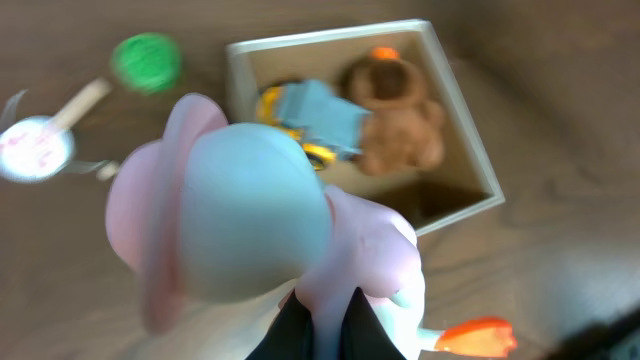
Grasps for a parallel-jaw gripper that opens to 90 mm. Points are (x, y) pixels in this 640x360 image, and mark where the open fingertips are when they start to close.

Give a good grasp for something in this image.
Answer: [[113, 77], [187, 62]]

